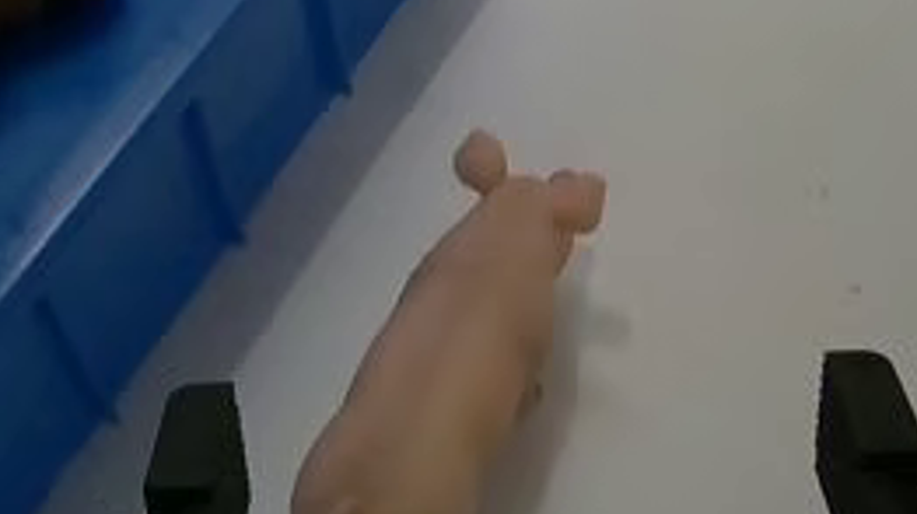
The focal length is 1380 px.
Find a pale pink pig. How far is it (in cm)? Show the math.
Pixel: (428, 407)
Edges: (362, 364), (522, 425)
Size in pixels = √((522 − 362)² + (425 − 364)²) = 171 px
True size ≈ 3.1 cm
Distance from the camera = focal length × true size / size in pixels = 1380 × 3.1 / 171 = 25.0 cm
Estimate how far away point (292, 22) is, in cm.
30.0
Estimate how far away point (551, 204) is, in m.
0.266
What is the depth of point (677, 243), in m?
0.312
